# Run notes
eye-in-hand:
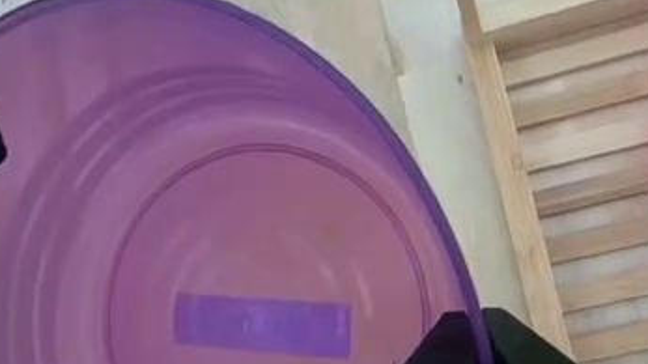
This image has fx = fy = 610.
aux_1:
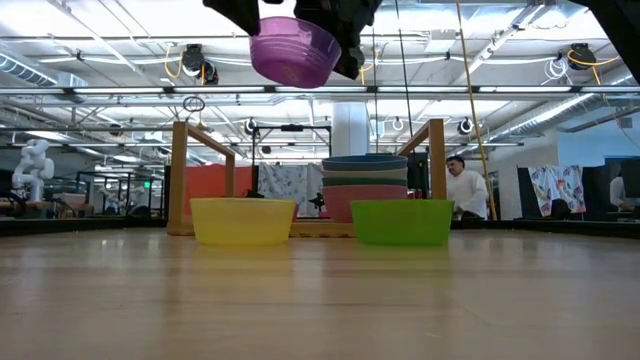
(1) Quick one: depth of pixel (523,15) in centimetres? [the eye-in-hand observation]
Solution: 33.2 cm
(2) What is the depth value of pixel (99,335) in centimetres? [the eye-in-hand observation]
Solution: 13.8 cm
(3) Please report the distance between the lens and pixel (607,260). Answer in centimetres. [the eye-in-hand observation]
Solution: 30.2 cm
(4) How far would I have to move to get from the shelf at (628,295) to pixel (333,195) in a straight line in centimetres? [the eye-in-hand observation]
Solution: 23.6 cm
